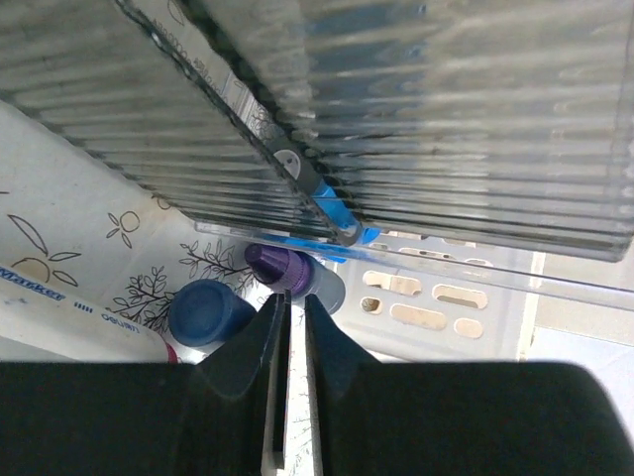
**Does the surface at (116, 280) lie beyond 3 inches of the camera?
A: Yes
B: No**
A

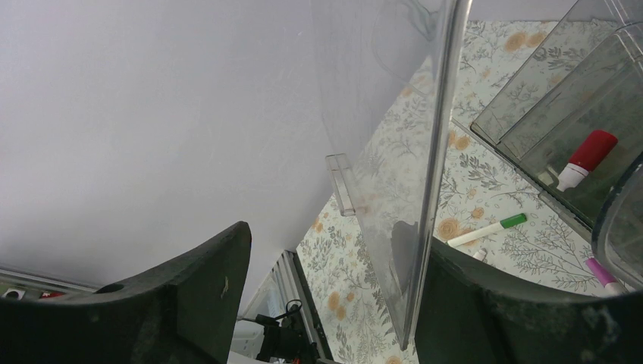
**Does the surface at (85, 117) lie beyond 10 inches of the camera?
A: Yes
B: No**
A

